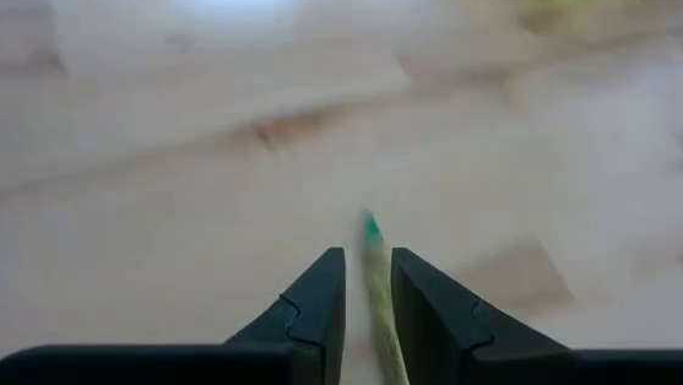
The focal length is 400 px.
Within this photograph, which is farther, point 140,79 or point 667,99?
point 667,99

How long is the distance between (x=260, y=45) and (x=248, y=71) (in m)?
0.02

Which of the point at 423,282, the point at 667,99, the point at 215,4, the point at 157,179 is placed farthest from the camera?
the point at 667,99

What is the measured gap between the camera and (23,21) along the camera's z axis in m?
0.17

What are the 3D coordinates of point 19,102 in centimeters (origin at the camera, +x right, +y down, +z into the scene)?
(-12.8, -3.6, 15.4)

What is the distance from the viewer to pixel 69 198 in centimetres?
14.3

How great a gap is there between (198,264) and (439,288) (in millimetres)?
96

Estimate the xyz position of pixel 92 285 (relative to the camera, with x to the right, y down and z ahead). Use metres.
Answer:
(-0.085, 0.032, 0.132)

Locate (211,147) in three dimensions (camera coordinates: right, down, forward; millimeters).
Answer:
(-54, -18, 164)

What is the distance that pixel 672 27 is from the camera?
278 millimetres

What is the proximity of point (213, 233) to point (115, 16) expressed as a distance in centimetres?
11.6

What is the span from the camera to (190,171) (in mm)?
158

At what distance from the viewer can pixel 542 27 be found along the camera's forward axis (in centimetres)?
24.6

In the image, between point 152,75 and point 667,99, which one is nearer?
point 152,75

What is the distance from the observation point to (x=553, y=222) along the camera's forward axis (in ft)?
0.61

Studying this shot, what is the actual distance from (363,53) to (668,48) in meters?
0.22

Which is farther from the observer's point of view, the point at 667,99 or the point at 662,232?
the point at 667,99

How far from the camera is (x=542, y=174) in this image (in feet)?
0.64

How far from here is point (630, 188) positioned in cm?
20.5

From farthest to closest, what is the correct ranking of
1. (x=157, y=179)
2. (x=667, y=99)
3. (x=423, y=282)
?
(x=667, y=99), (x=157, y=179), (x=423, y=282)

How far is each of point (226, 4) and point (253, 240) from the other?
0.409 feet

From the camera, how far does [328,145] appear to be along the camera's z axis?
6.95 inches

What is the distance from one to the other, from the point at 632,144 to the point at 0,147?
297 millimetres
